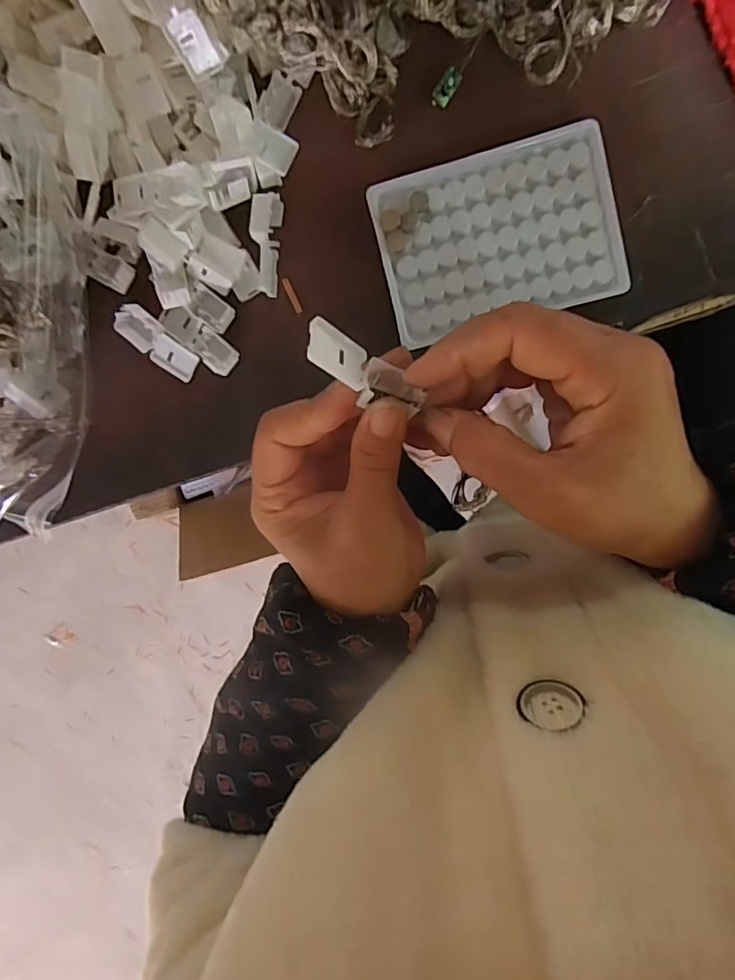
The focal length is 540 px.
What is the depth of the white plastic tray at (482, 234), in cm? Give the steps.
Edges: (382, 266), (615, 203)
Physical size ≈ 13.8 cm
Apparent size = √((615 - 382)² + (266 - 203)²) = 241 px
Depth = focal length × physical size / apparent size = 540 × 13.8 / 241 = 30.9 cm
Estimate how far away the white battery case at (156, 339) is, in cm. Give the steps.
Edges: (116, 312), (192, 377)
Physical size ≈ 6.2 cm
Apparent size = √((192 - 116)² + (377 - 312)²) = 100 px
Depth = focal length × physical size / apparent size = 540 × 6.2 / 100 = 33.5 cm
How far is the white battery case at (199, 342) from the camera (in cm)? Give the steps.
Edges: (165, 310), (233, 369)
Physical size ≈ 5.5 cm
Apparent size = √((233 - 165)² + (369 - 310)²) = 90 px
Depth = focal length × physical size / apparent size = 540 × 5.5 / 90 = 33.0 cm
